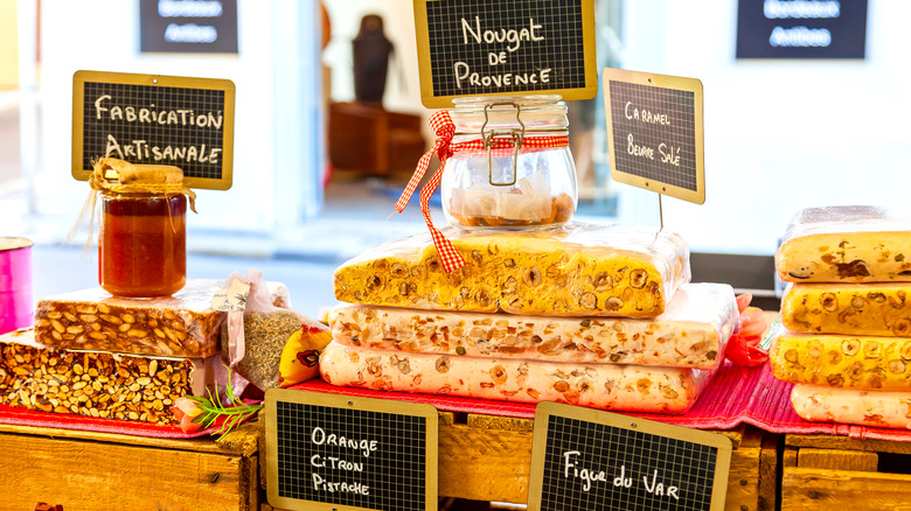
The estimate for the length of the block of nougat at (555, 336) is 0.3 m.
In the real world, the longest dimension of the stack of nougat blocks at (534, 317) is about 0.3 m.
